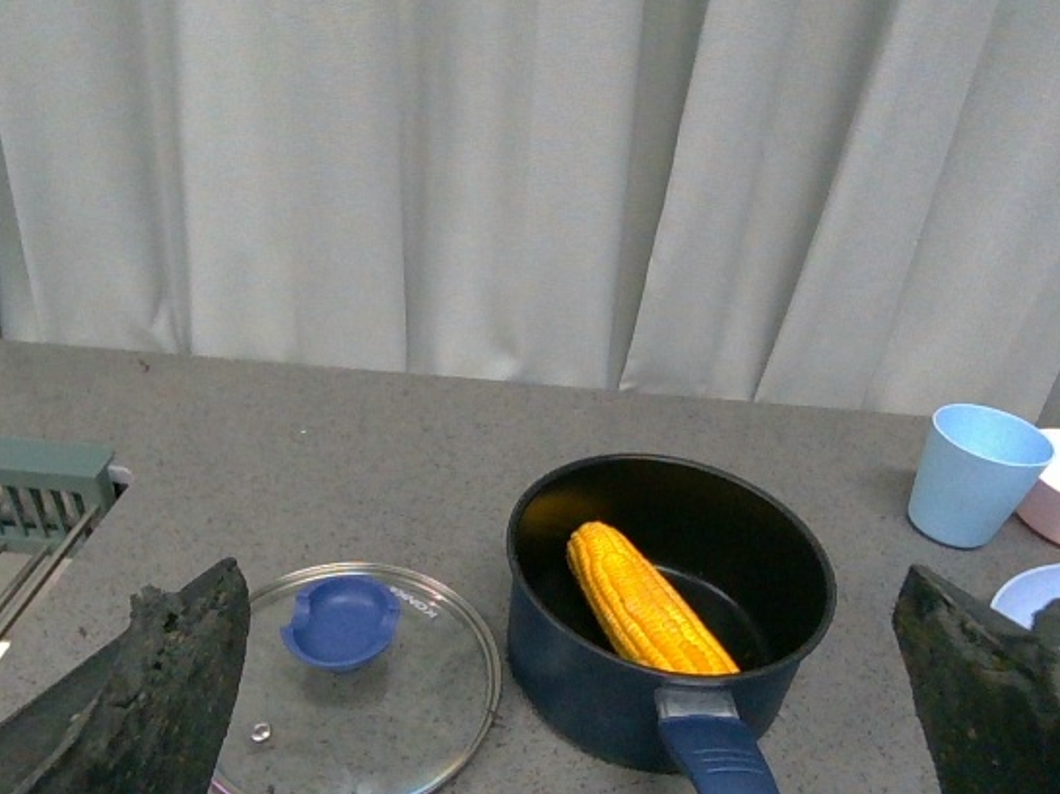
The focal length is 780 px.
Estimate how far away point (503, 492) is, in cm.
58.1
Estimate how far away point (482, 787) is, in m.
0.379
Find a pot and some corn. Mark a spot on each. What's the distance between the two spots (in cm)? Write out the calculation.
Pot: pixel (730, 546), depth ≈ 47.6 cm
Corn: pixel (653, 628), depth ≈ 38.8 cm
Offset across the image ≈ 7.2 cm
Depth offset = 47.6 − 38.8 = 8.8 cm
Distance = √(offset across the image² + depth offset²) = √(7.2² + 8.8²) = 11.4 cm
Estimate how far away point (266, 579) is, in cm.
49.1
